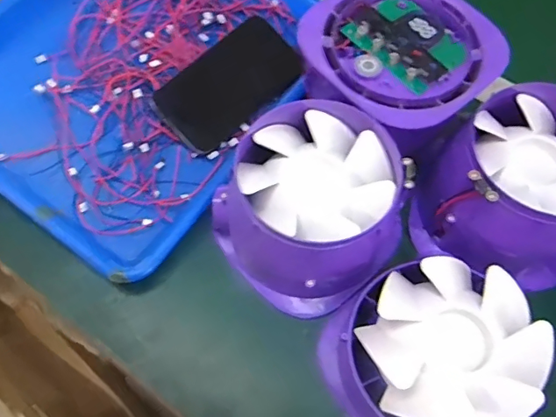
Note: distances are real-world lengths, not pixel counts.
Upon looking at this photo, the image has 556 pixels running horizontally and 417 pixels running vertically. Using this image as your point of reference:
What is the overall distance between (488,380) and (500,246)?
0.367 feet

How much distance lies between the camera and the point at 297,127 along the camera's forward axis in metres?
0.37

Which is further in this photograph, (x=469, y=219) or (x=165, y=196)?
(x=165, y=196)

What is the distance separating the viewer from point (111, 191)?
41.3 cm

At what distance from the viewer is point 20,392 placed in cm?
42.1

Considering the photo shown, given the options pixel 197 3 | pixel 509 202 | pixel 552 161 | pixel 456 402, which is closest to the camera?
pixel 456 402

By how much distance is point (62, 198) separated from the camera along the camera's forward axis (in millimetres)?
405

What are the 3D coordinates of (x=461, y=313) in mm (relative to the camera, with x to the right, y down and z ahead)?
(119, 68, 325)

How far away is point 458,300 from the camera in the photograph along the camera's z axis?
32.8 centimetres

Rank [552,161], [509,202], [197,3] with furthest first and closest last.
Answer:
[197,3] → [552,161] → [509,202]

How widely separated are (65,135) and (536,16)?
0.86 metres

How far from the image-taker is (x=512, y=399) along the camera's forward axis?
29.6cm

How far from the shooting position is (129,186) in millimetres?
419

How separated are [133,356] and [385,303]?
193mm

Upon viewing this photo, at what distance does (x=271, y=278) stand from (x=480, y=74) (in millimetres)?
220

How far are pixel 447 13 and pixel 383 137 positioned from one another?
0.13 m

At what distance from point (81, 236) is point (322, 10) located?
0.26m

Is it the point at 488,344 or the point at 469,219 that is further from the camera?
the point at 469,219

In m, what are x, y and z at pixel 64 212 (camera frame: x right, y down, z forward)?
(-0.176, 0.003, 0.400)

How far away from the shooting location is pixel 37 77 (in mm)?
458

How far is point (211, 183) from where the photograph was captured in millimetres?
413

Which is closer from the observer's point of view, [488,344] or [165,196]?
[488,344]

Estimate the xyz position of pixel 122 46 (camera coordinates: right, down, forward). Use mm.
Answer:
(-142, -147, 455)
